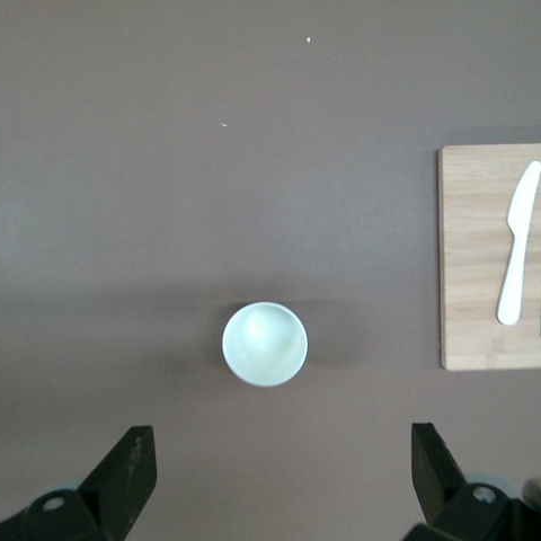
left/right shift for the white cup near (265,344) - Left: 3.3 cm
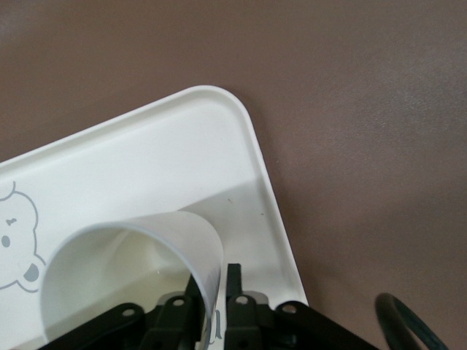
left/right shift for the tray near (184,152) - Left: 2.5 cm
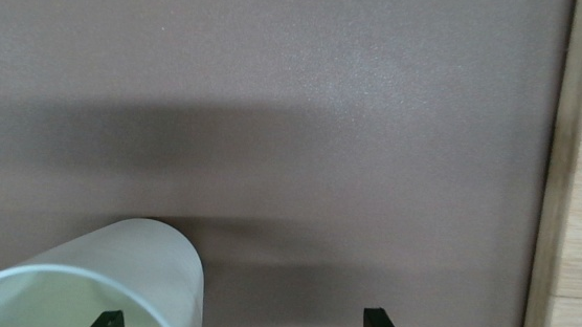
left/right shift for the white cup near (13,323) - Left: 8.0 cm
